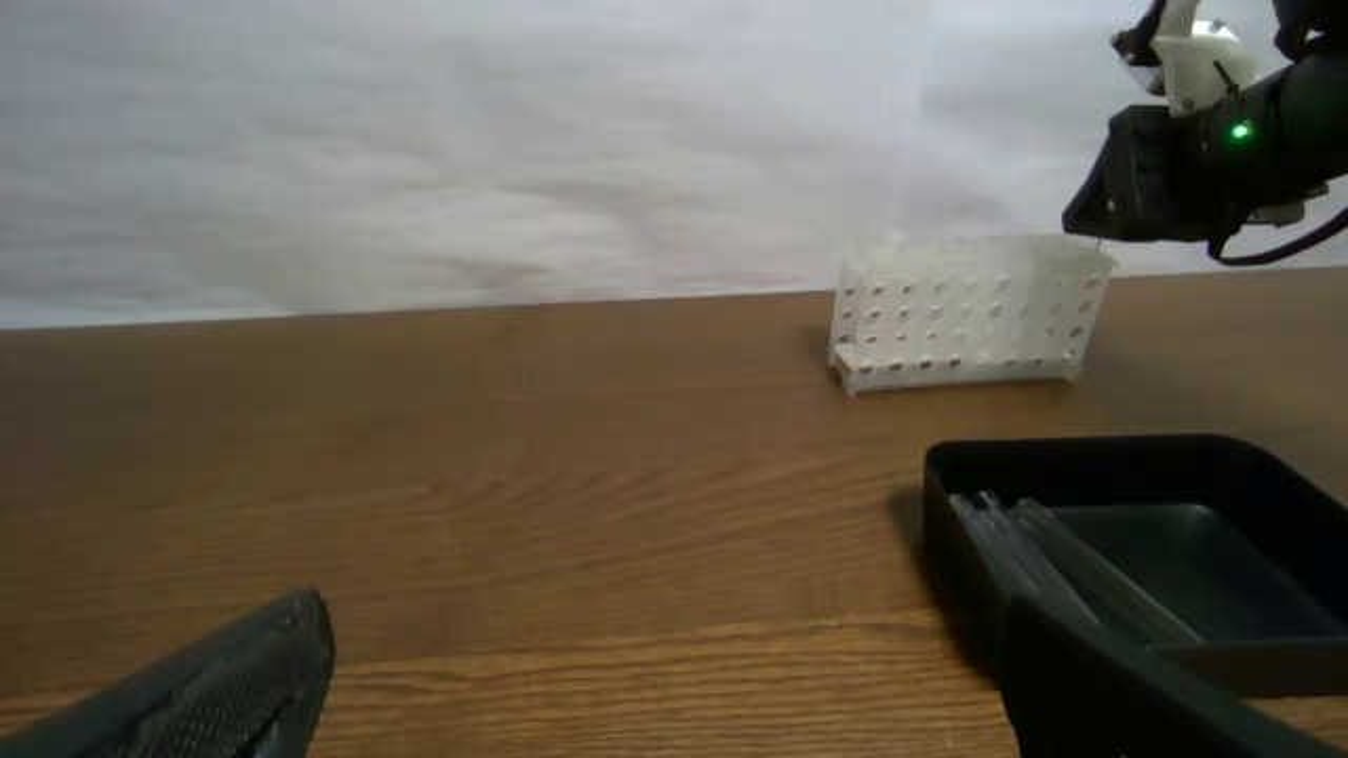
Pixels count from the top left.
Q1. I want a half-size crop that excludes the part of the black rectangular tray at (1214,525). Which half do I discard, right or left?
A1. Right.

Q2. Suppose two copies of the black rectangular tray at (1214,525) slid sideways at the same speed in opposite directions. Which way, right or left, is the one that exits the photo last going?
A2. Left.

